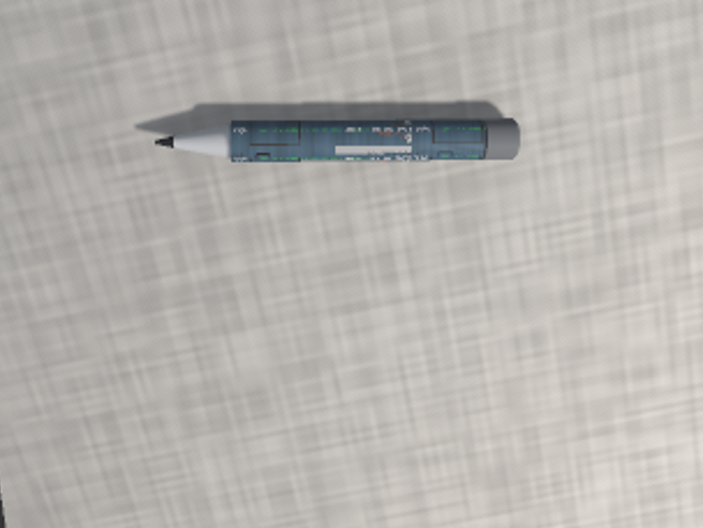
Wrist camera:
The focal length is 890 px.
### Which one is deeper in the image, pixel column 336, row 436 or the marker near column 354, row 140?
Pixel column 336, row 436

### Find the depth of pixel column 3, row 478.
Approximately 0.317m

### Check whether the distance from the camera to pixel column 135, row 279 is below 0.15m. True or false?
False

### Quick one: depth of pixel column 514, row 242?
Approximately 0.301m

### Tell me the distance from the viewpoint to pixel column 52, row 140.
Approximately 0.274m

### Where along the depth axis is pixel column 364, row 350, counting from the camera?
Approximately 0.311m

